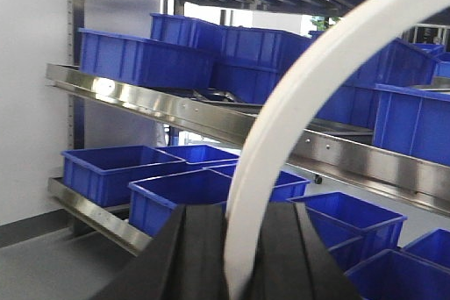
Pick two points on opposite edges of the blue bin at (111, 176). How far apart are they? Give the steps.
Physical size ≈ 55.6 cm
Opposite edges: (63, 180), (175, 172)
Size in pixels = √((175 - 63)² + (180 - 172)²) = 112 px
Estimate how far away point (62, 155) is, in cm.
207.0
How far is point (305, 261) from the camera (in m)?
0.087
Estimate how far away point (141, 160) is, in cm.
226.8
